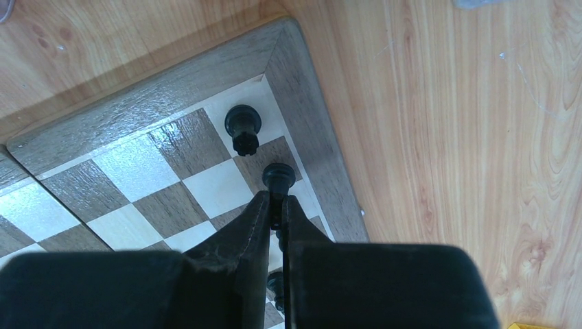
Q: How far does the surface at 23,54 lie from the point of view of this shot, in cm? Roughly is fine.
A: 14 centimetres
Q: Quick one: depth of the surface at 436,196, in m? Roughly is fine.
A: 0.23 metres
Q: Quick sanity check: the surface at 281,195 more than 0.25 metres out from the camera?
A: no
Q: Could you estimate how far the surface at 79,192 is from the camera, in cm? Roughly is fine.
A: 15 centimetres
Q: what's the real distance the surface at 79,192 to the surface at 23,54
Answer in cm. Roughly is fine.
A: 7 centimetres
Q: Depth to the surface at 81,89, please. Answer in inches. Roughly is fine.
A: 6 inches
